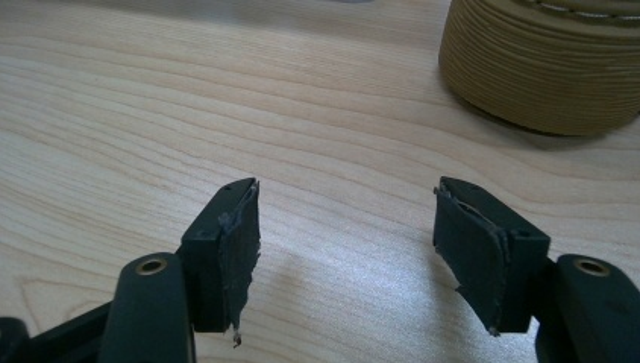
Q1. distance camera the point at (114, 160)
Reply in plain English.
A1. The point at (114, 160) appears at a camera distance of 15.8 centimeters.

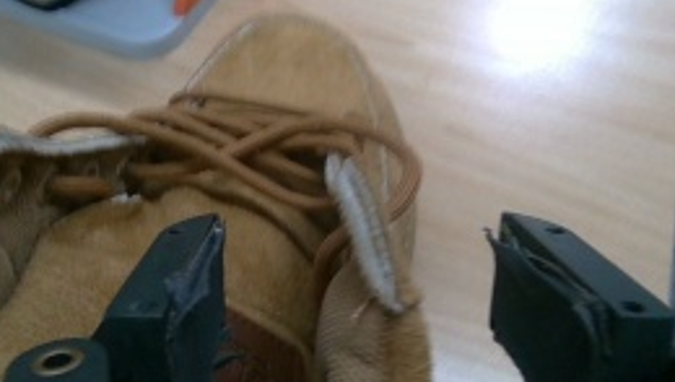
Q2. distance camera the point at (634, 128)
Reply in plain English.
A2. The point at (634, 128) appears at a camera distance of 31.0 centimeters.

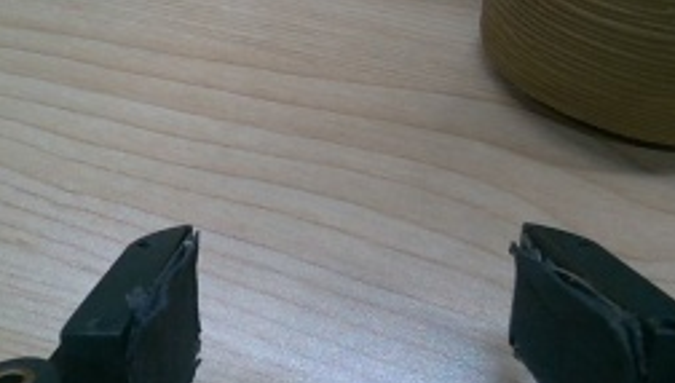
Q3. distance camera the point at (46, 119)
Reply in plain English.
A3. The point at (46, 119) appears at a camera distance of 17.4 centimeters.

